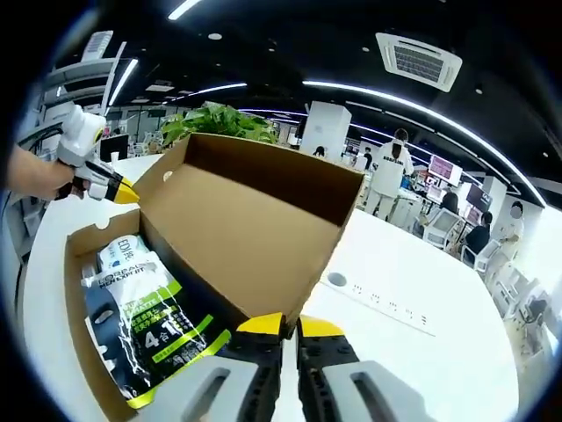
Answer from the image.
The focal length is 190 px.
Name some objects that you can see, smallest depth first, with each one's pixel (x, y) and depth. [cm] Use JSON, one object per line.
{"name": "green leafy plant", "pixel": [212, 118], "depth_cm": 38.4}
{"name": "white office chair", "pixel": [436, 233], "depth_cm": 183.1}
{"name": "computer monitor", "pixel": [435, 194], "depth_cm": 244.6}
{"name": "computer monitor", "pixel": [156, 112], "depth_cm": 443.0}

